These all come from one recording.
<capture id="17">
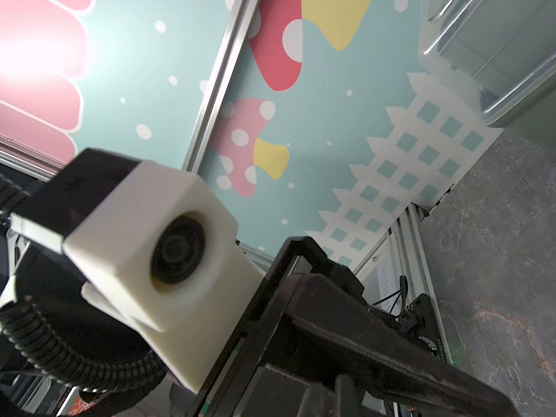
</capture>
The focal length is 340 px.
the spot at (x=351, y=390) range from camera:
0.087 meters.
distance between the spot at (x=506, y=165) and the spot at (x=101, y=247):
0.513 meters.
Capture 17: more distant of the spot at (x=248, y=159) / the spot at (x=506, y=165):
The spot at (x=248, y=159).
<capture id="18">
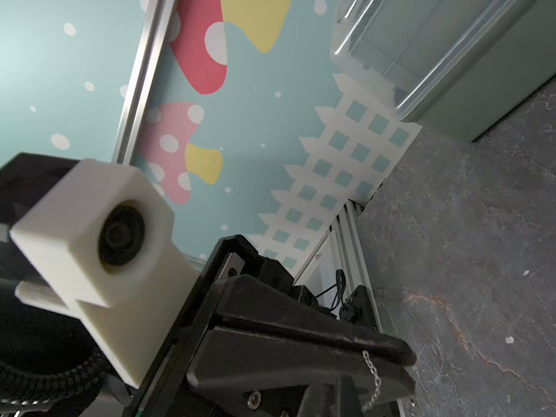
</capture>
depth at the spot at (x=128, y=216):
0.109 meters.
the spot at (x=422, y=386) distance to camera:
0.353 meters.
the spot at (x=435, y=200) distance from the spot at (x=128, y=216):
0.421 meters.
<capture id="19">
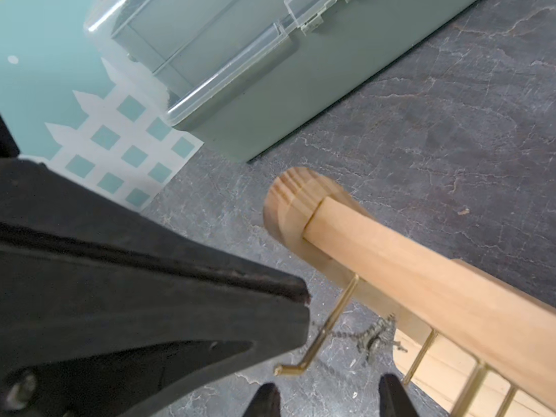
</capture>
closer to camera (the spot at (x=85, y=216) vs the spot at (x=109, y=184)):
The spot at (x=85, y=216).
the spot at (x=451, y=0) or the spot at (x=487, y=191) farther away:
The spot at (x=451, y=0).
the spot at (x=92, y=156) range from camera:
0.605 meters.
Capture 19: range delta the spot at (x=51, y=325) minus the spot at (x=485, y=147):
-0.204 meters.
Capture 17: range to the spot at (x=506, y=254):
0.381 meters.
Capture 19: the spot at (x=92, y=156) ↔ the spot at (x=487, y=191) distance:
0.587 meters.
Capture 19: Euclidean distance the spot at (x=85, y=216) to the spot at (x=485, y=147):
0.298 meters.
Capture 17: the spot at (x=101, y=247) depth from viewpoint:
0.097 meters.
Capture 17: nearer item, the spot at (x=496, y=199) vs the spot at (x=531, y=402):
The spot at (x=531, y=402).
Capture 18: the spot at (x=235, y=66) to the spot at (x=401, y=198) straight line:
0.334 meters.
